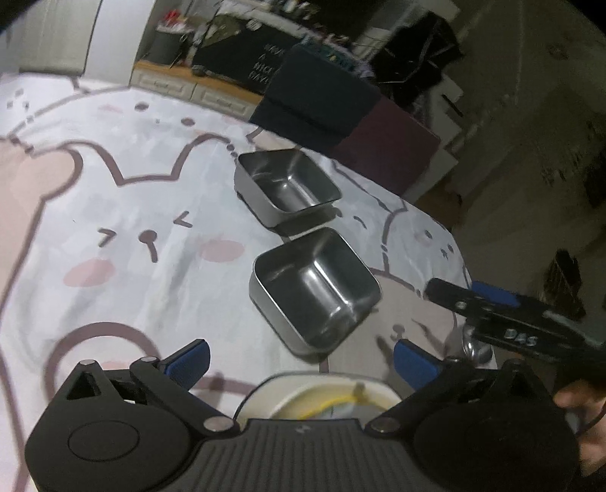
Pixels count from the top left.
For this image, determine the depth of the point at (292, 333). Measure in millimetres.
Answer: 241 millimetres
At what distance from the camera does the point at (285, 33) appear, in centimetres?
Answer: 129 centimetres
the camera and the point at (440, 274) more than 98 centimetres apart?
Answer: no
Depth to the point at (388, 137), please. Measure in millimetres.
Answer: 1687 millimetres
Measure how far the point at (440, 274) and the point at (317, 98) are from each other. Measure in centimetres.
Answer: 81 centimetres
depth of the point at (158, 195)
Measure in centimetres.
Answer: 28 centimetres
